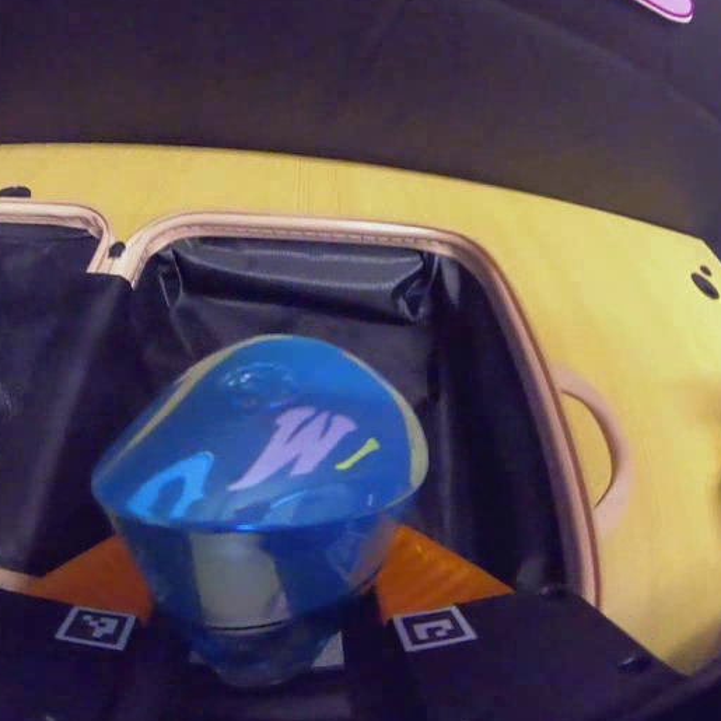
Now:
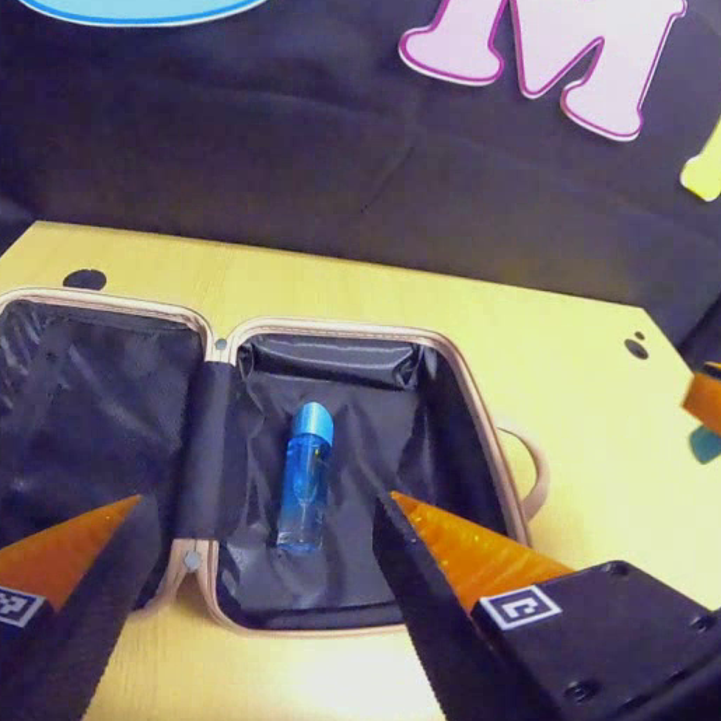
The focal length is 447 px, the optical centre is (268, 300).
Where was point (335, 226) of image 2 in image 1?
[316, 114]
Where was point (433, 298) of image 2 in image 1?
[455, 207]
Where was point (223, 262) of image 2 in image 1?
[180, 172]
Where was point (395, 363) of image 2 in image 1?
[396, 281]
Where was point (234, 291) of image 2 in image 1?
[185, 196]
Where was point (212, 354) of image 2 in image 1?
[99, 265]
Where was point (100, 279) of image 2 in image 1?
[24, 195]
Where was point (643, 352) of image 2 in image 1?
[712, 290]
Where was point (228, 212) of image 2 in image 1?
[176, 103]
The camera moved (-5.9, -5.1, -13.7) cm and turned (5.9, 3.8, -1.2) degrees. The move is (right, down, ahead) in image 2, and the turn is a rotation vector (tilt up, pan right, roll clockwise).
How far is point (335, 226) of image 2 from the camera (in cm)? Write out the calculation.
Same point in image 1: (316, 114)
Lens distortion: too large to triangulate
Depth ≈ 53.7 cm
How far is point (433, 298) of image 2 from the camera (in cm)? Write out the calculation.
Same point in image 1: (455, 207)
Lens distortion: too large to triangulate
Depth ≈ 58.9 cm
